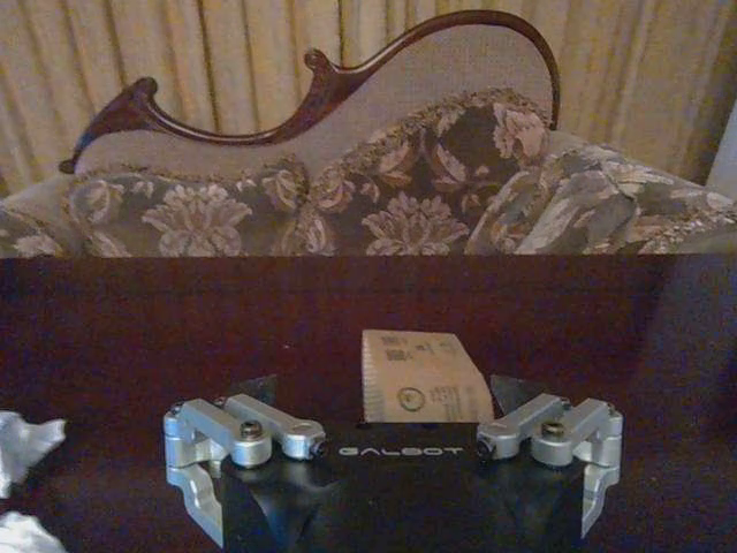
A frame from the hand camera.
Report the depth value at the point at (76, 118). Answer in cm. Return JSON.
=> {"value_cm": 198.9}
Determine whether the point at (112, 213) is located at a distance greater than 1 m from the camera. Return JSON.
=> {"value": true}
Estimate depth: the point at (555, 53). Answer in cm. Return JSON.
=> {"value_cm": 190.4}
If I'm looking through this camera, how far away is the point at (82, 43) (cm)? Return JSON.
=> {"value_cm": 184.4}
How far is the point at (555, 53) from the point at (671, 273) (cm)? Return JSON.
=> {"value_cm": 184.1}
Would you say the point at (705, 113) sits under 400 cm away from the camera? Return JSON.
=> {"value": true}
